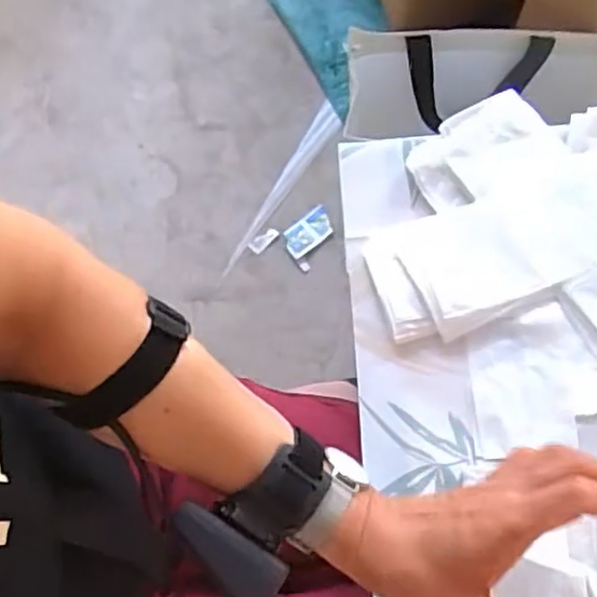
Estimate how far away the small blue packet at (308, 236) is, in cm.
114.7
